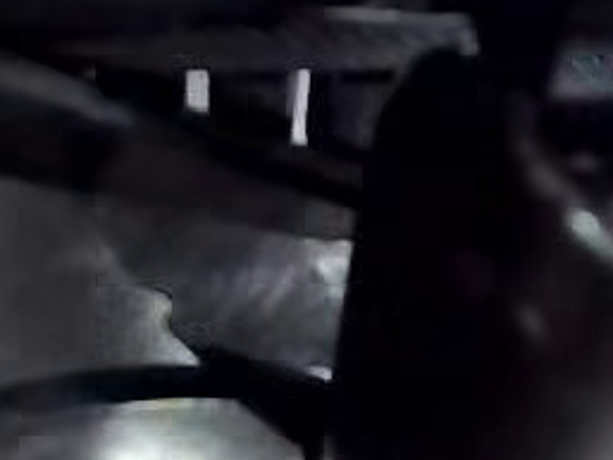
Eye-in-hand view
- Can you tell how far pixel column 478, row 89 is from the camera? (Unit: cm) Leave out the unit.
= 3.8
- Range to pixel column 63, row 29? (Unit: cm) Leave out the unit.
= 5.9
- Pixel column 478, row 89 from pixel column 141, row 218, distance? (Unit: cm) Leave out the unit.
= 4.3
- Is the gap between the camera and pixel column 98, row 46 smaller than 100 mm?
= Yes.
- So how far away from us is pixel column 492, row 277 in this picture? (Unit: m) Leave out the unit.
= 0.035
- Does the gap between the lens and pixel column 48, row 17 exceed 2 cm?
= Yes.
